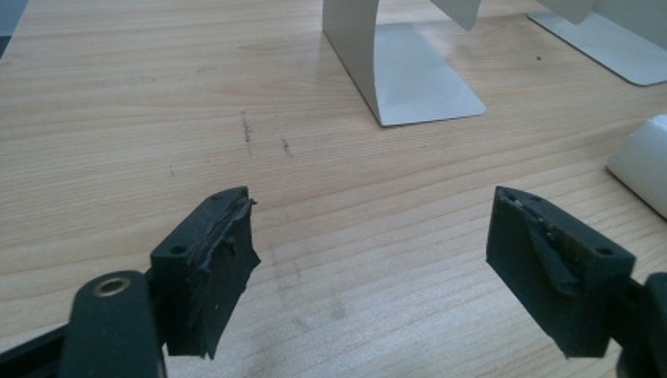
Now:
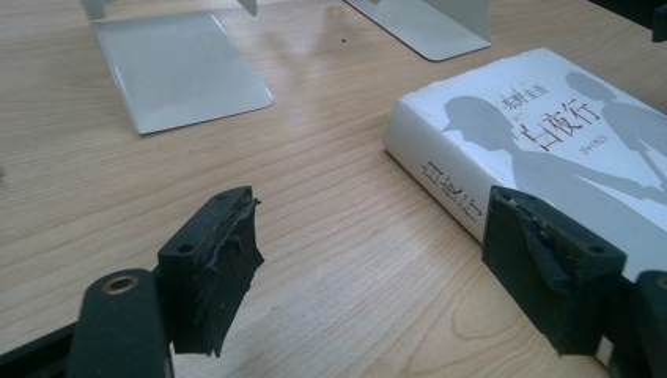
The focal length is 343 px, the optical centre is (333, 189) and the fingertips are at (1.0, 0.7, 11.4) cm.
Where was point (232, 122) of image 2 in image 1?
[452, 124]
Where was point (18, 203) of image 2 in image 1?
[303, 170]
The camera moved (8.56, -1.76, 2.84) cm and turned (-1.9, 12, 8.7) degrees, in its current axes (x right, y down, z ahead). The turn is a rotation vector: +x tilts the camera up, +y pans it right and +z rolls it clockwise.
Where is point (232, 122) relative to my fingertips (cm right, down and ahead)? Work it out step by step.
Same point in image 1: (452, 124)
Lens distortion: small
Corrected for the turn = (452, 124) rotated by (1.9, -12, -8.7) degrees = (365, 104)
Disparity in x = 365 − 232 = 133 px
Pixels from centre = 365 − 333 = 32 px
Depth = (focal length × move right − pixels from centre × move ahead) / disparity = (343 × 8.56 − 32 × 2.84) / 133 = (2936.08 − 90.88) / 133 = 2845.2 / 133 = 21.4 cm
Right of the camera = (x − centre x) × depth / focal length = (232 − 333) × 21.4 / 343 = -6.3 cm
Down from the camera = (y − centre y) × depth / focal length = (122 − 189) × 21.4 / 343 = -4.2 cm
From the fingertips = (right, down, depth) − fingertips = (-6.3, -4.2, 21.4) − (1.0, 0.7, 11.4) = (-7.3, -4.9, 10.0) cm
Between the fingers? no
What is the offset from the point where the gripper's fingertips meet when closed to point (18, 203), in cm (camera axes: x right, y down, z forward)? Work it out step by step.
Same point in image 1: (303, 170)
Lens distortion: small
Corrected for the turn = (303, 170) rotated by (1.9, -12, -8.7) degrees = (225, 168)
Disparity in x = 225 − 18 = 207 px
Pixels from centre = 225 − 333 = -108 px
Depth = (focal length × move right − pixels from centre × move ahead) / disparity = (343 × 8.56 − (-108) × 2.84) / 207 = (2936.08 − (-306.72)) / 207 = 3242.8 / 207 = 15.7 cm
Right of the camera ≈ -14.6 cm
Down from the camera ≈ 0.7 cm
From the fingertips = (right, down, depth) − fingertips = (-14.6, 0.7, 15.7) − (1.0, 0.7, 11.4) = (-15.6, 0.0, 4.3) cm
Between the fingers? no
